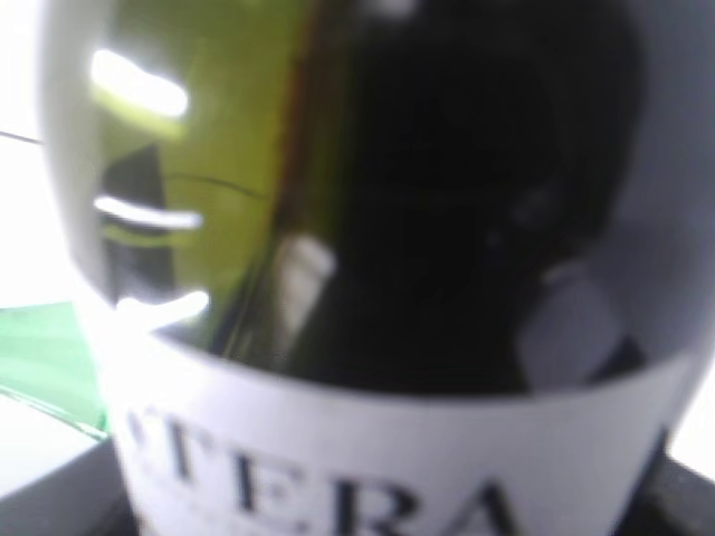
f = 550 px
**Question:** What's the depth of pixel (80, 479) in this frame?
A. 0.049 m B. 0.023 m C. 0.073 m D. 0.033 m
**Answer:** C

